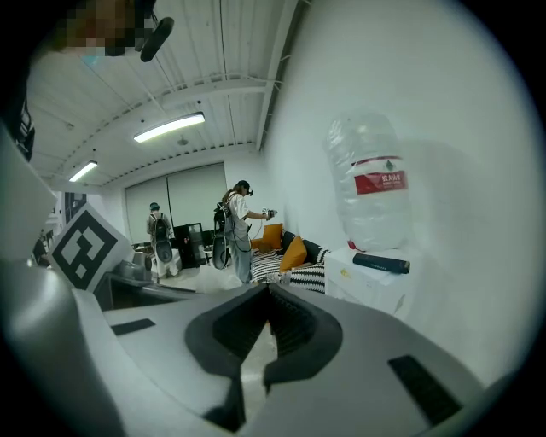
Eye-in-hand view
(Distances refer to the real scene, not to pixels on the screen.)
range pixel (316, 264) to pixel (235, 132) - 2.94 m.
sofa (x, y) - (306, 277)
